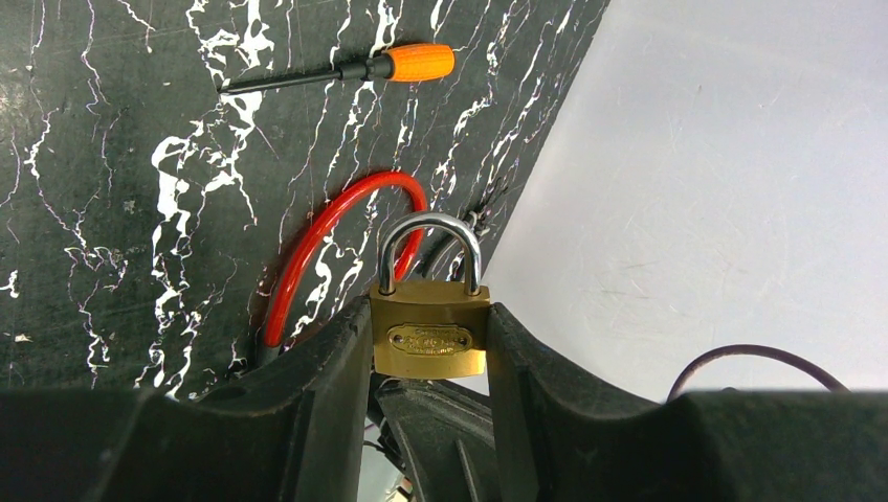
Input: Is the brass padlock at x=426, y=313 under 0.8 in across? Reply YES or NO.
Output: NO
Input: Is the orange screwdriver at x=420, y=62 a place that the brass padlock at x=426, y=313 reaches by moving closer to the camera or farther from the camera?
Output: farther
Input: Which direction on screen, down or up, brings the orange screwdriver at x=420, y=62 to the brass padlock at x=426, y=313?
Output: down
